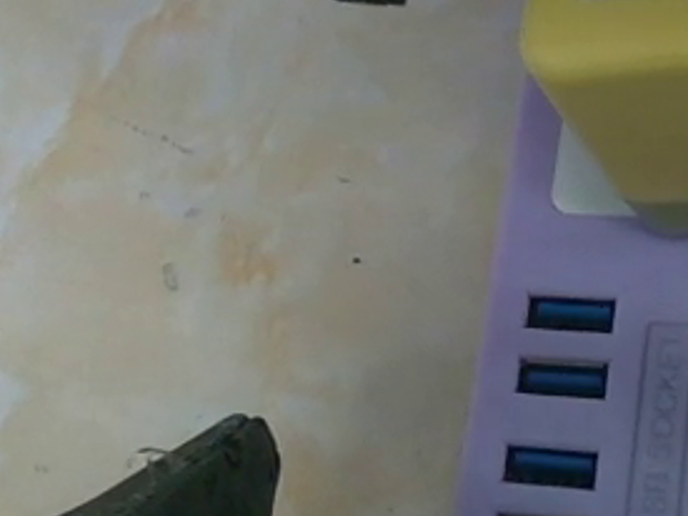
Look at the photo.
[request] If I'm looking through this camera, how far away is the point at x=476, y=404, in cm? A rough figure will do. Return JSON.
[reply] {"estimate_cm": 15}
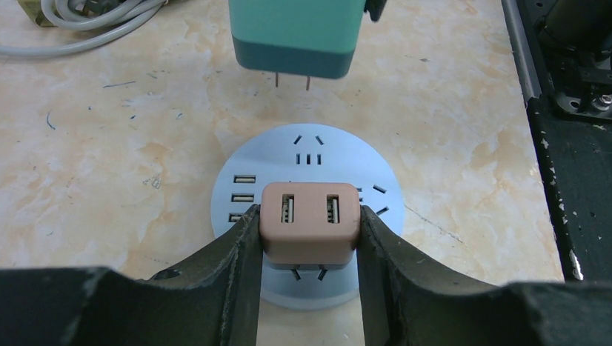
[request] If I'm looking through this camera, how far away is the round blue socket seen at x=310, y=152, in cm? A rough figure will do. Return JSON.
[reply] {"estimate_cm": 19}
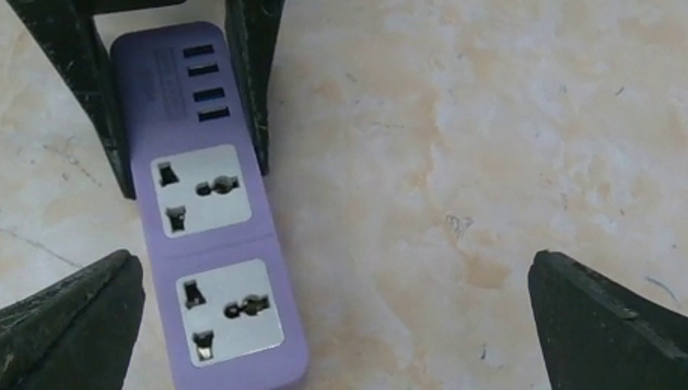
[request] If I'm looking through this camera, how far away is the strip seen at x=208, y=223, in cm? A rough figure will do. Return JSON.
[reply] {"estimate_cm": 25}
